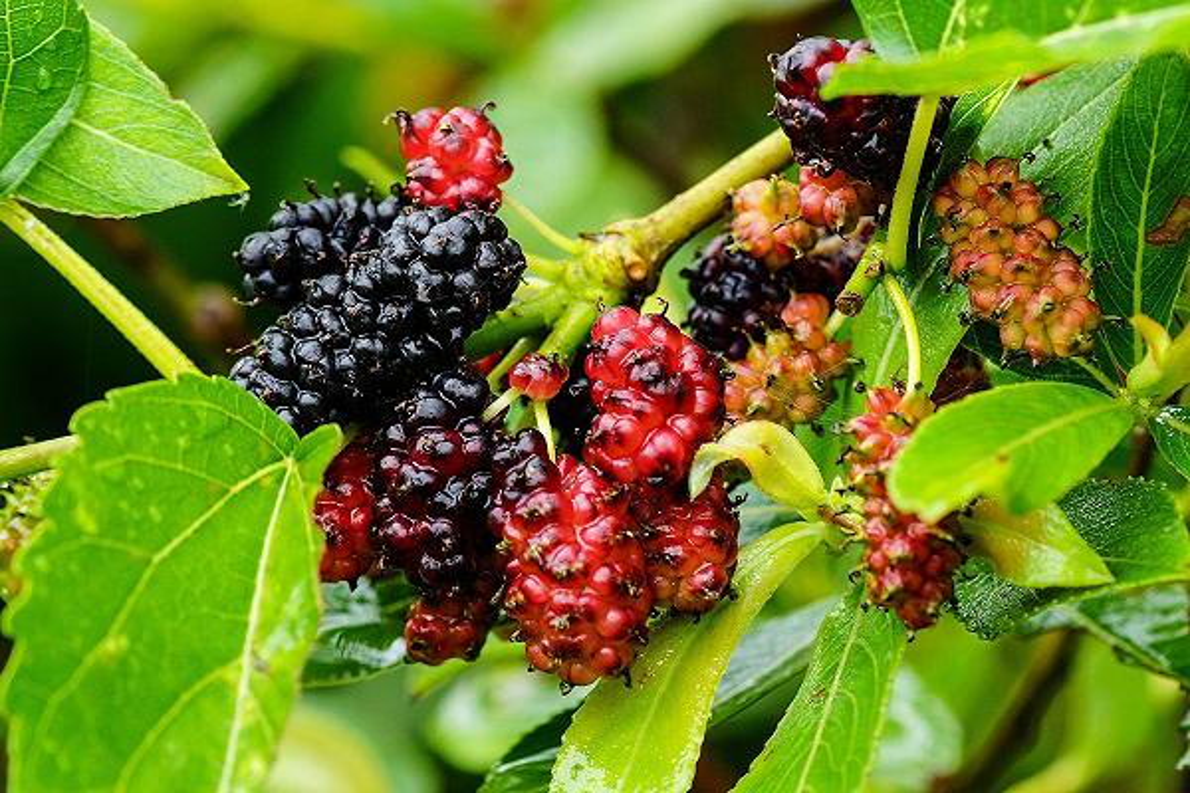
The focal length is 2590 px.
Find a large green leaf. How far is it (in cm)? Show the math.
Pixel: (1008, 449)
Edge pixels: (889, 482), (1131, 411)
Size in pixels = √((1131 - 889)² + (482 - 411)²) = 252 px
Physical size ≈ 2.0 cm
Distance = focal length · physical size / size in pixels = 2590 · 2.0 / 252 = 20.6 cm
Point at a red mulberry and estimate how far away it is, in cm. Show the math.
Pixel: (570, 564)
Edge pixels: (530, 431), (603, 675)
Size in pixels = √((603 - 530)² + (675 - 431)²) = 255 px
Physical size ≈ 2.2 cm
Distance = focal length · physical size / size in pixels = 2590 · 2.2 / 255 = 22.3 cm
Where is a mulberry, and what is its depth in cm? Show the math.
Pixel: (383, 318)
Edge pixels: (264, 401), (506, 232)
Size in pixels = √((506 - 264)² + (401 - 232)²) = 295 px
Physical size ≈ 2.7 cm
Distance = focal length · physical size / size in pixels = 2590 · 2.7 / 295 = 23.7 cm
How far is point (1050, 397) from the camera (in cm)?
21.1
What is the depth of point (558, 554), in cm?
22.0
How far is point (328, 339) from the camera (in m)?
0.234
